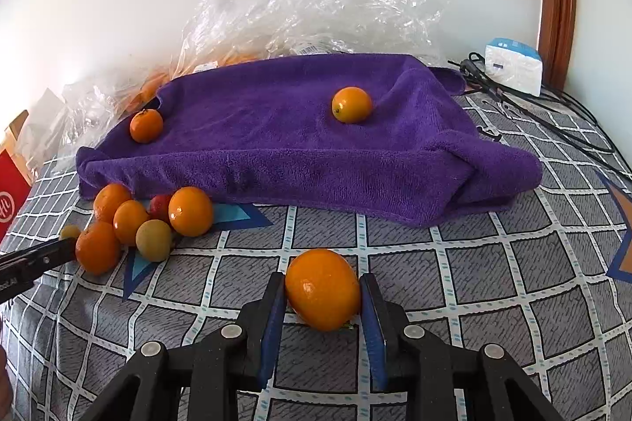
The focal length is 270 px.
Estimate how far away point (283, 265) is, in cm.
14.3
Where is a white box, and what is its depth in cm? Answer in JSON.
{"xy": [514, 67], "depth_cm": 26.0}
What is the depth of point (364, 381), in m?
0.098
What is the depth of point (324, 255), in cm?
11.1
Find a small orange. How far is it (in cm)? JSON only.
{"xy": [323, 289], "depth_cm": 9.9}
